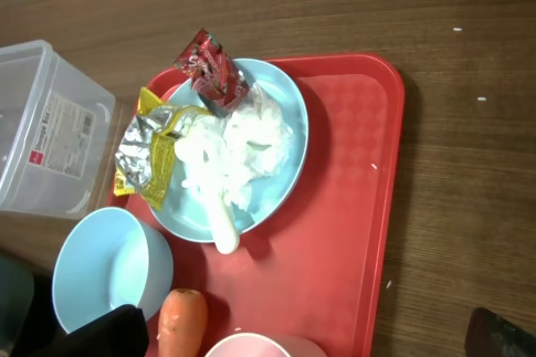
[request] To move the orange carrot toward the frame edge it is already nearest, should the wrist yaw right or left?
[reply] right
[request] In a per-half count of items, which half's total, left or right, does the orange carrot not add to?
[reply] right
